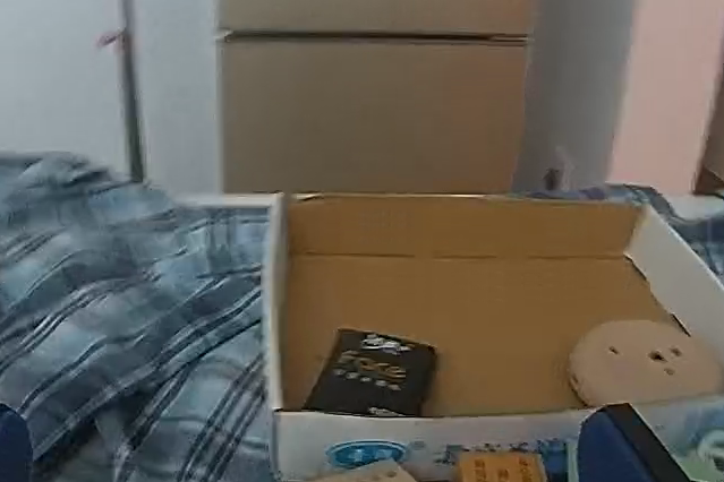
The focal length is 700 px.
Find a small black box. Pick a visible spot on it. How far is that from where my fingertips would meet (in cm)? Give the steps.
Where the fingertips would meet: at (304, 392), depth ≈ 13.1 cm
Small black box: at (377, 375), depth ≈ 29.0 cm
Ahead = object depth - fingertip depth = 29.0 - 13.1 = 15.9 cm
Right of the fingertips ≈ 3.1 cm
Down from the fingertips ≈ 3.5 cm
Straight-line distance = √(ahead² + right² + down²) = √(15.9² + 3.1² + 3.5²) = 16.6 cm
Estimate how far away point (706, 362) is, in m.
0.307
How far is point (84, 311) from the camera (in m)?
0.326
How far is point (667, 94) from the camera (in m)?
1.263
